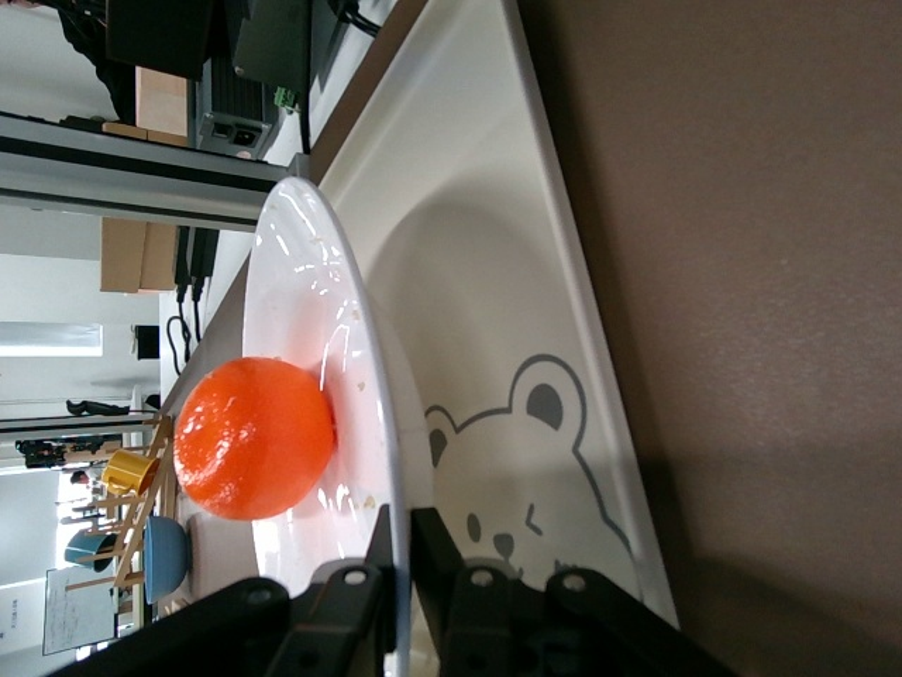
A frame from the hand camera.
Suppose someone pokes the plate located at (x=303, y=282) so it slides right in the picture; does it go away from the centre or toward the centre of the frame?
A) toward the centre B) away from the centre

A) toward the centre

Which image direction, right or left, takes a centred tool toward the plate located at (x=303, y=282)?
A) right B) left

B) left

